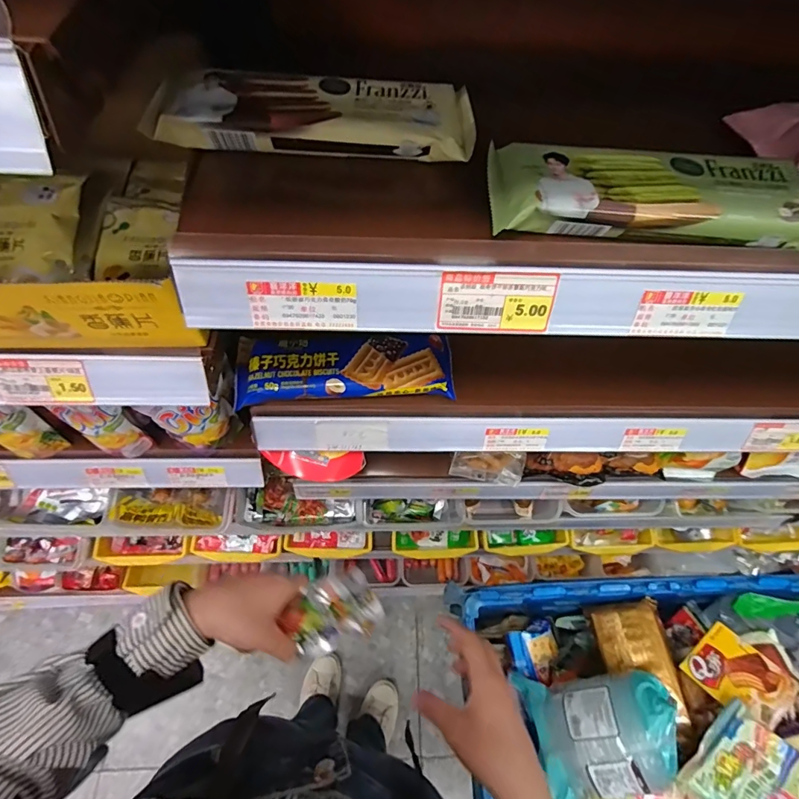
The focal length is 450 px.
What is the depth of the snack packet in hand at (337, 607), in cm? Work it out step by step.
Edges: (282, 630), (369, 584)
Real span ~ 11.2 cm
Apparent span = sqrt((369 - 282)**2 + (630 - 584)**2) = 98 px
Distance = focal length * real span / apparent span = 450 * 11.2 / 98 = 51.4 cm
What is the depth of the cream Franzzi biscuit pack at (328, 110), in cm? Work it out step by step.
Edges: (149, 105), (476, 125)
Real span ~ 21.8 cm
Apparent span = sqrt((476 - 149)**2 + (125 - 105)**2) = 328 px
Distance = focal length * real span / apparent span = 450 * 21.8 / 328 = 29.9 cm
